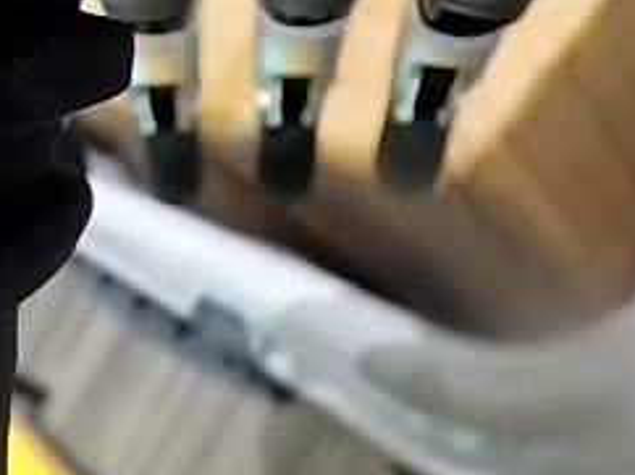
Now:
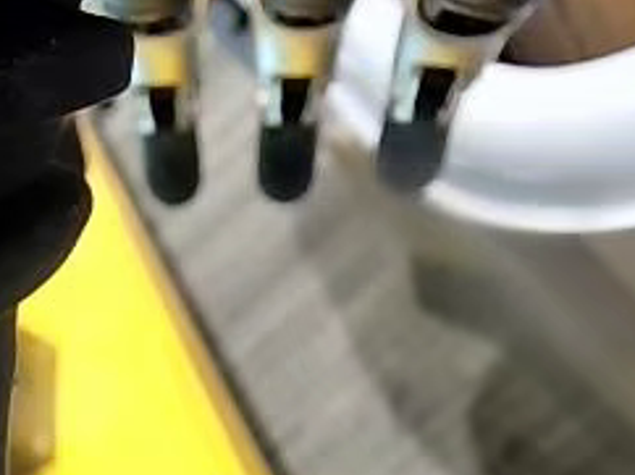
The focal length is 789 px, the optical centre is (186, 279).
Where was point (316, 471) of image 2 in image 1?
out of view
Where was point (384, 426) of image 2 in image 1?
out of view
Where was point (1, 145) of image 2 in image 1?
on the gripper
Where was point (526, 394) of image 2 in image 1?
out of view
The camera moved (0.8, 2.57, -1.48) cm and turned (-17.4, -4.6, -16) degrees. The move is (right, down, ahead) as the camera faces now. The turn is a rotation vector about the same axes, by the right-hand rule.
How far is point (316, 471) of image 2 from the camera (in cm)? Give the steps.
Match in image 1: out of view, so can't triangulate
Depth by eye ≈ 71.4 cm
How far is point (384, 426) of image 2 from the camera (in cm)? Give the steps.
Match in image 1: out of view, so can't triangulate
Depth by eye ≈ 69.6 cm
